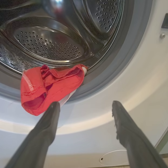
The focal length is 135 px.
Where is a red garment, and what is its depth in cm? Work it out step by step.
Pixel: (44, 85)
Edge pixels: (20, 90), (76, 89)
Apparent size = sqrt((76 - 20)^2 + (90 - 89)^2) = 56 px
Physical size: about 9.6 cm
Depth = focal length * physical size / apparent size = 135 * 9.6 / 56 = 23.1 cm
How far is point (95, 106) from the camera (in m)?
0.300
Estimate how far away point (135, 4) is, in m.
0.187
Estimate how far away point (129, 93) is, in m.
0.282
